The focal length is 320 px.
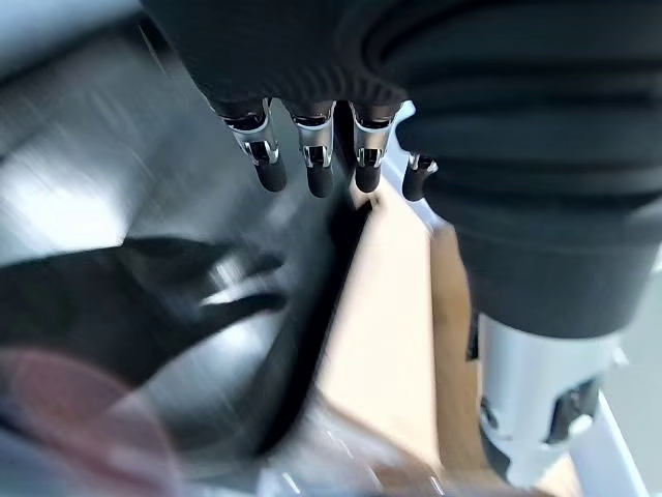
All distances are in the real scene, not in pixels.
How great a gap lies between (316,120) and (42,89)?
0.108 meters

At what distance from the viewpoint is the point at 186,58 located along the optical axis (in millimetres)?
75

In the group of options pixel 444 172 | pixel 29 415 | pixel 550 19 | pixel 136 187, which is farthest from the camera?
pixel 136 187

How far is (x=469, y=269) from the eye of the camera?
6.9 centimetres

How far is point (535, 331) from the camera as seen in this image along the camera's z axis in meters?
0.065

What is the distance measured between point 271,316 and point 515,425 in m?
0.156

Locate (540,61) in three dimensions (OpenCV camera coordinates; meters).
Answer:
(0.028, -0.029, 0.045)

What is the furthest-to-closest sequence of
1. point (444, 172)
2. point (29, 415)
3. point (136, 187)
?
point (136, 187), point (29, 415), point (444, 172)

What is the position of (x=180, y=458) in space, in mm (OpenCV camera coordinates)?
(-72, 88, 149)

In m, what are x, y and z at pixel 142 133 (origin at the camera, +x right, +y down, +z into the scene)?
(-0.095, -0.065, 0.157)

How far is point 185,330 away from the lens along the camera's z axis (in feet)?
0.518

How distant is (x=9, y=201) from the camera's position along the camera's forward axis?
11.6 cm

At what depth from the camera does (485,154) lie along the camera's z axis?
2.20 inches

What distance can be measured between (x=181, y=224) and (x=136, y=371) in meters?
0.073

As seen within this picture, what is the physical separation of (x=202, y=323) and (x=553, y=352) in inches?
5.98

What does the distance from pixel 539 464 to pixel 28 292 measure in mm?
167

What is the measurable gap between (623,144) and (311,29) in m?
0.054

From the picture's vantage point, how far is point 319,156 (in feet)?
0.517

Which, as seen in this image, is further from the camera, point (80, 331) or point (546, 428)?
point (80, 331)

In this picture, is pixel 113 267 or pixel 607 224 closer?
pixel 607 224

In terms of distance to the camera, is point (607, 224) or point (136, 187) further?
point (136, 187)

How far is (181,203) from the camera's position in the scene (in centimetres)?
17.0

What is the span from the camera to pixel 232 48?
6.9 cm
